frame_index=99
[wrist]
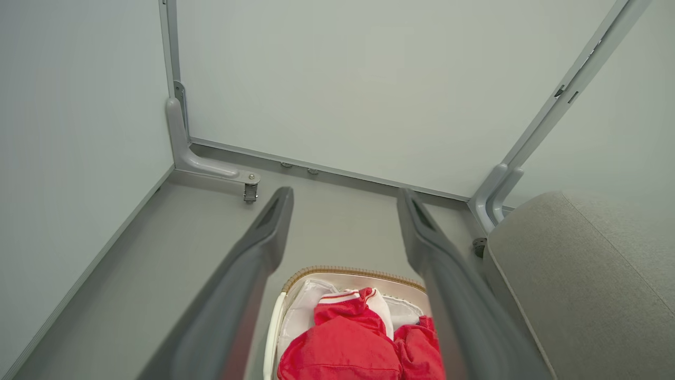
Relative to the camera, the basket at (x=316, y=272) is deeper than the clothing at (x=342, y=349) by 3.3 inches.
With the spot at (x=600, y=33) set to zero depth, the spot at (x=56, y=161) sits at -11.0 inches.
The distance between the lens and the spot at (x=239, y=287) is 2.6 inches.
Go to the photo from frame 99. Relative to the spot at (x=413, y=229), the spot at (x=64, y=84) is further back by 8.4 inches.
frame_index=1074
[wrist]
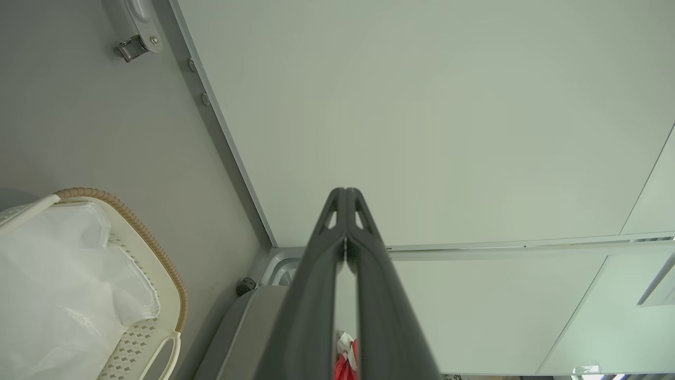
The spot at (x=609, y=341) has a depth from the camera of 42.1 inches.
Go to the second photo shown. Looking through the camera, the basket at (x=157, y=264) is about 16.3 inches away.
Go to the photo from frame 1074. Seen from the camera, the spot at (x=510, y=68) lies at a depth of 21.7 inches.
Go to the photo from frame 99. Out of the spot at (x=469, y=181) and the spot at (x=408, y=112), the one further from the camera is the spot at (x=469, y=181).
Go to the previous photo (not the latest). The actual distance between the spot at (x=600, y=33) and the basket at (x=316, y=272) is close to 34.4 inches.
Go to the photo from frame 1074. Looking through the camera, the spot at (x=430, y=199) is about 30.9 inches away.
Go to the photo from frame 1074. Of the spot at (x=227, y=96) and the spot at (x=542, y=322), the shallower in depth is the spot at (x=227, y=96).
